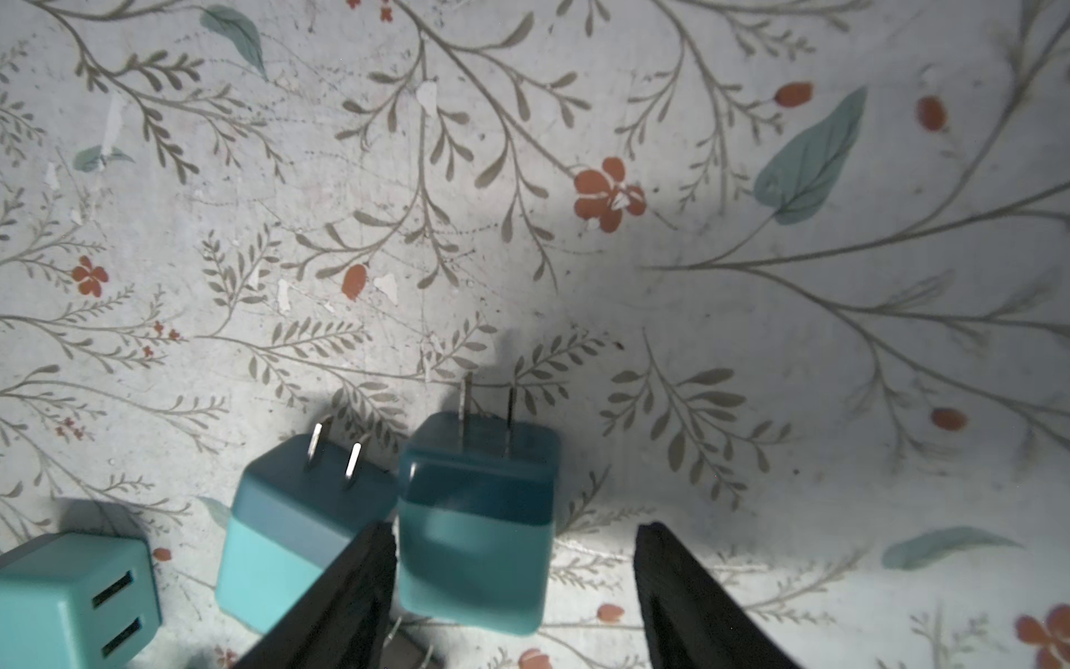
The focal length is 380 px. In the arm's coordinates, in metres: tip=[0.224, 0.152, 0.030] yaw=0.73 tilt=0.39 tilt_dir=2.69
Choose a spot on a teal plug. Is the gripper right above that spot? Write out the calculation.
Teal plug: at (79, 607)
Going straight down, the gripper lands at: (523, 543)
Gap right in the image ≈ -0.150 m
Gap up in the image ≈ -0.040 m
Image right, in the arm's axes = (cos(yaw), sin(yaw)) = (cos(0.73), sin(0.73)) = (0.745, 0.667)
Image up, in the arm's axes = (-sin(yaw), cos(yaw)) = (-0.667, 0.745)
Move = gap right * image right + gap up * image up = -0.150 * (0.745, 0.667) + (-0.040) * (-0.667, 0.745) = (-0.085, -0.130) m
Target = tip + move = (0.224, 0.152) + (-0.085, -0.130) = (0.139, 0.022) m
Length of the move = sqrt((-0.085)^2 + (-0.130)^2) = 0.155 m
Lined up (within 0.02 m)? 0.155 >= 0.02, so no
